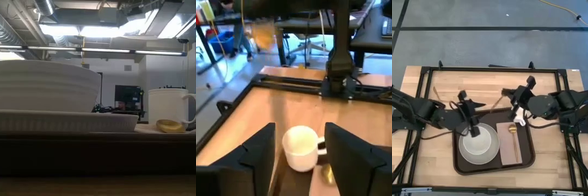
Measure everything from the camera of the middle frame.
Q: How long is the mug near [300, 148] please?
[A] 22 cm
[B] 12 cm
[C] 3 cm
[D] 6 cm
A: B
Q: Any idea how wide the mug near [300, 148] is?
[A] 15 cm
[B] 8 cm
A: B
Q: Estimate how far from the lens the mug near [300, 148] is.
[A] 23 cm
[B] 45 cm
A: B
